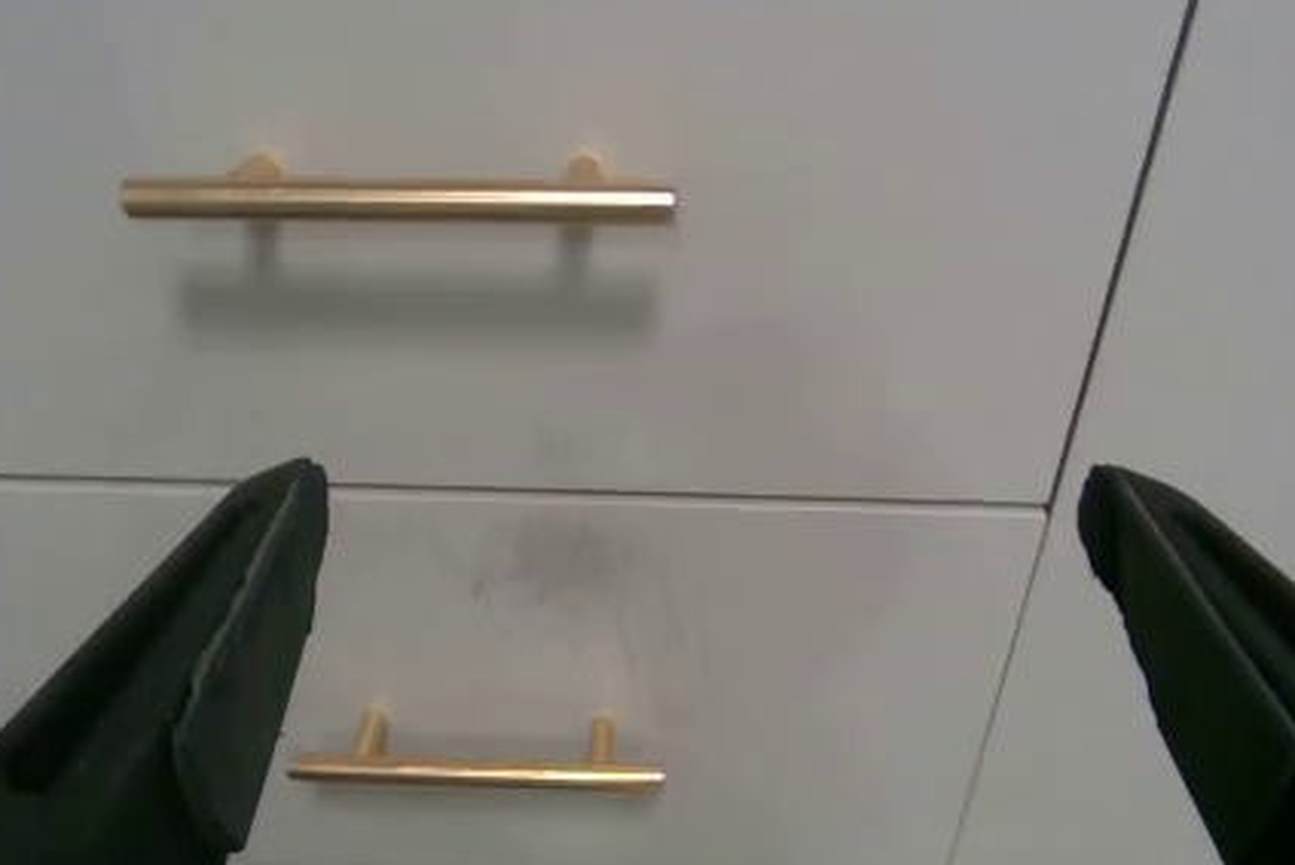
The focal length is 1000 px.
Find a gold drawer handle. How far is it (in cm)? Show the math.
Location: (245, 197)
Edge pixels: (120, 186), (673, 191)
Size in pixels = sqrt((673 - 120)**2 + (191 - 186)**2) = 553 px
Real size ~ 15.7 cm
Distance from the camera = focal length * real size / size in pixels = 1000 * 15.7 / 553 = 28.4 cm
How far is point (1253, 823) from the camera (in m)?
0.088
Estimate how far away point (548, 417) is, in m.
0.355
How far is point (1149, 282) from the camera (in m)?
0.328
